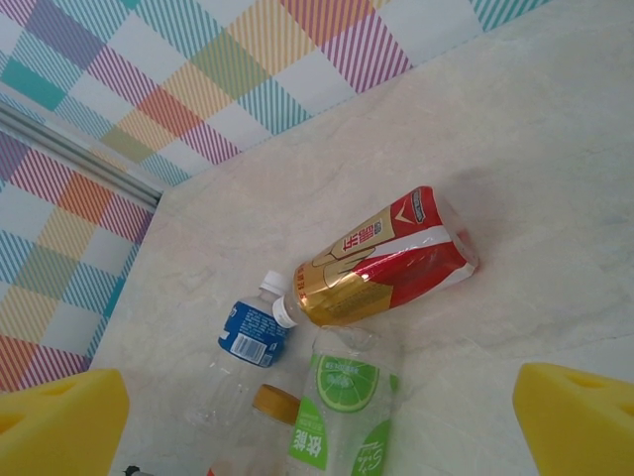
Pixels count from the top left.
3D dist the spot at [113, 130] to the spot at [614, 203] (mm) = 780
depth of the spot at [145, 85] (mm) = 616
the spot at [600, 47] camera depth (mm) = 316
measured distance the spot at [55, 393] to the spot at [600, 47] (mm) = 418
